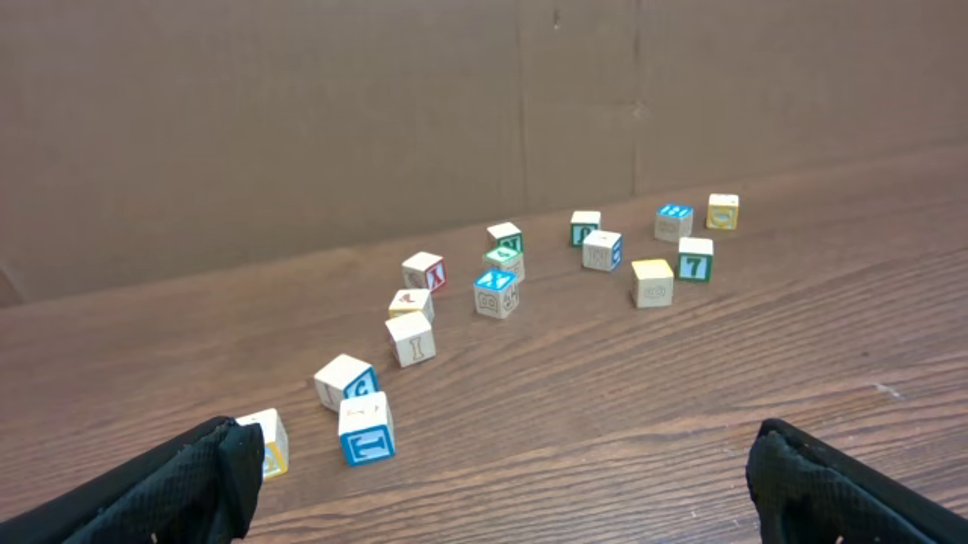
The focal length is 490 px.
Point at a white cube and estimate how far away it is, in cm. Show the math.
Pixel: (412, 333)
Edges: (404, 314), (420, 361)
Size in the image = √((420 − 404)² + (361 − 314)²) = 50 px
Real size ≈ 4.0 cm
Depth = focal length × real size / size in the image = 490 × 4.0 / 50 = 39.2 cm
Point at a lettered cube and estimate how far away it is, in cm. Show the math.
Pixel: (368, 443)
Edges: (359, 398), (373, 461)
Size in the image = √((373 − 359)² + (461 − 398)²) = 65 px
Real size ≈ 4.1 cm
Depth = focal length × real size / size in the image = 490 × 4.1 / 65 = 30.9 cm
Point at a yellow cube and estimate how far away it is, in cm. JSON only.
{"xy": [723, 203], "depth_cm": 54.0}
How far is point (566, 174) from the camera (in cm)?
63.8
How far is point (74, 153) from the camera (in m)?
0.539
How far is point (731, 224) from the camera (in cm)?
54.5
